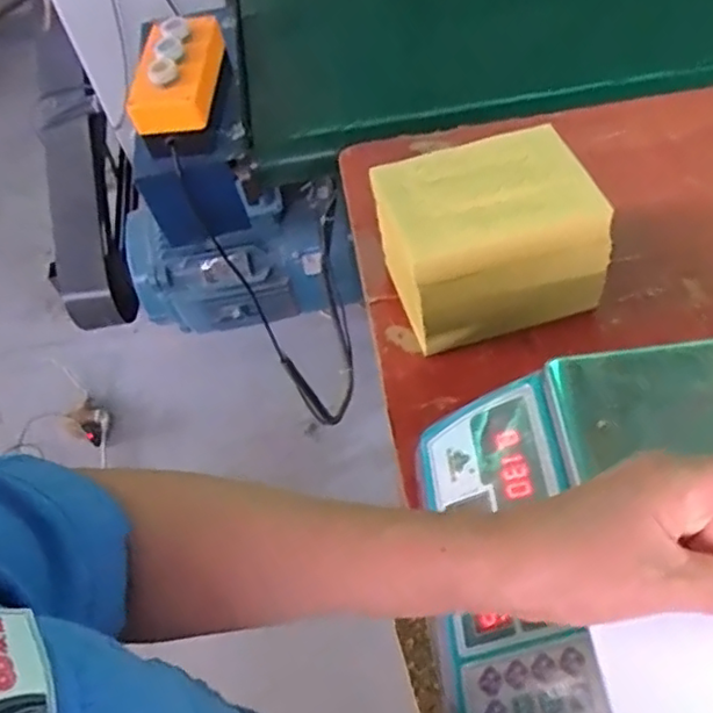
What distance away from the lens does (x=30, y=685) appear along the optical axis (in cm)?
20.2

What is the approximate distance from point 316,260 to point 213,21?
0.575m

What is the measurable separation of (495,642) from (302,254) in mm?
1027

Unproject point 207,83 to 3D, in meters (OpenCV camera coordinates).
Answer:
(-0.154, -0.285, 0.750)

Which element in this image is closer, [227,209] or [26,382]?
[227,209]

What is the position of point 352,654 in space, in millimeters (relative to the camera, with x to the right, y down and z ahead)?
(-6, 533, 1261)

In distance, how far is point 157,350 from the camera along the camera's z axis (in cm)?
157.7

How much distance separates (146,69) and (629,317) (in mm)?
527

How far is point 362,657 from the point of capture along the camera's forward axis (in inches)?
49.40

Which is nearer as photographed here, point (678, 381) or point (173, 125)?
point (678, 381)

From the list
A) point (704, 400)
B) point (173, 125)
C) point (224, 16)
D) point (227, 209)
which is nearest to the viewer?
point (704, 400)

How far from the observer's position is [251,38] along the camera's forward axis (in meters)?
0.925

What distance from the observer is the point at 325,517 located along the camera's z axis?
0.338m

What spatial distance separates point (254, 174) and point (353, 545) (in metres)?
0.553

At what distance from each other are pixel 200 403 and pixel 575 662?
133.0cm

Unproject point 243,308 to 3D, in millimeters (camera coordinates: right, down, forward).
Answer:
(-223, -96, 1423)

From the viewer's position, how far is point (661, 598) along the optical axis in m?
0.278

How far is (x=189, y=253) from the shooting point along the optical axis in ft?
4.447

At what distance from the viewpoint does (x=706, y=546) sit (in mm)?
296

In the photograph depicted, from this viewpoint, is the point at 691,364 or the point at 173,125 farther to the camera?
the point at 173,125

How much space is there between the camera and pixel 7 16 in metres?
2.350

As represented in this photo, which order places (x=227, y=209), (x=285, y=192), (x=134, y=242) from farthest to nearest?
(x=134, y=242) → (x=285, y=192) → (x=227, y=209)

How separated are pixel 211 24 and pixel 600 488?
704 millimetres
